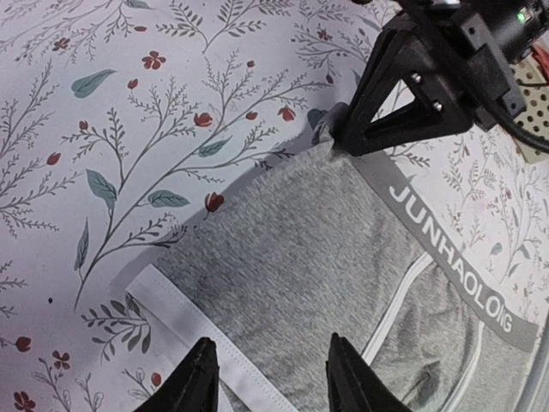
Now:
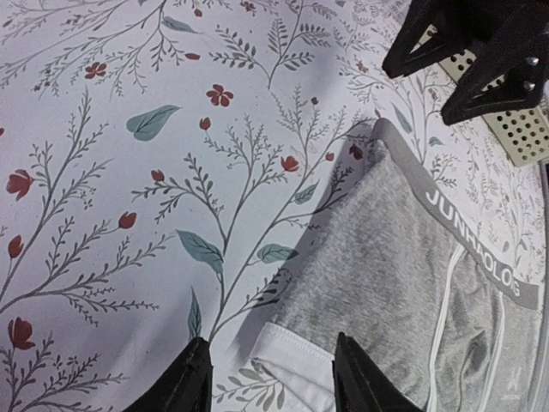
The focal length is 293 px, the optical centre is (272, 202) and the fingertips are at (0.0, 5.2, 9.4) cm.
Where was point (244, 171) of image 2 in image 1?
[155, 124]
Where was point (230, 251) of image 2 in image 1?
[124, 191]
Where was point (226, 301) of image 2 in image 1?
[111, 235]
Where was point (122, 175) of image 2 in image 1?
[58, 124]
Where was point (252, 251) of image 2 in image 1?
[144, 193]
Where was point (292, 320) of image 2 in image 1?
[176, 272]
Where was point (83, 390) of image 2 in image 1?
out of view
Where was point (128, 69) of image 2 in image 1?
[85, 42]
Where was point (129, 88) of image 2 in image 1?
[81, 57]
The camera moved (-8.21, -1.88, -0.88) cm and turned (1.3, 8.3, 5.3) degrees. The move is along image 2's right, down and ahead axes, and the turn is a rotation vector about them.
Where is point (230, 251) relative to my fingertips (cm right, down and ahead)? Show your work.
Match in image 1: (124, 191)
Lens distortion: too large to triangulate
Estimated depth ~ 14.5 cm
Right of the camera = (x - centre x) * depth / focal length = (230 - 272) * 14.5 / 293 = -2.1 cm
Down from the camera = (y - centre y) * depth / focal length = (251 - 202) * 14.5 / 293 = 2.4 cm
From the fingertips = (right, down, depth) - fingertips = (-2.1, 2.4, 14.5) - (0.0, 5.2, 9.4) = (-2.1, -2.8, 5.1) cm
Would closing now pinch that exact spot? no
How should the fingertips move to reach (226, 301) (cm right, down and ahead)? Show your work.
Match in image 1: (111, 235)
Lens distortion: too large to triangulate
Estimated depth ~ 13.6 cm
Right of the camera ~ -2.2 cm
Down from the camera ~ 4.8 cm
From the fingertips = (right, down, depth) - fingertips = (-2.2, 4.8, 13.6) - (0.0, 5.2, 9.4) = (-2.2, -0.4, 4.2) cm
Would closing now pinch that exact spot? no
